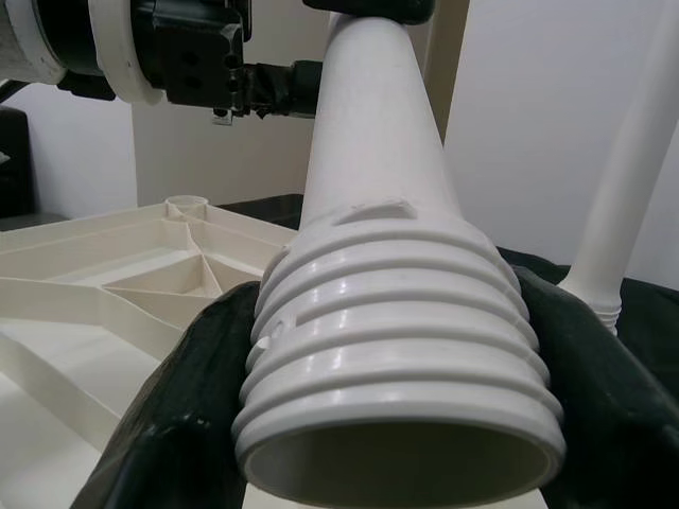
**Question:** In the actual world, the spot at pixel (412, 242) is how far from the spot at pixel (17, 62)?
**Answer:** Roughly 15.0 centimetres

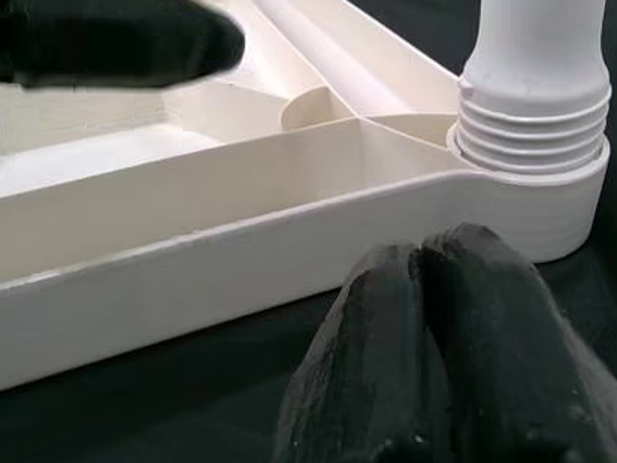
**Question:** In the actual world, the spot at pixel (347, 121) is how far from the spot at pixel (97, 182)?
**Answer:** Roughly 8.8 centimetres

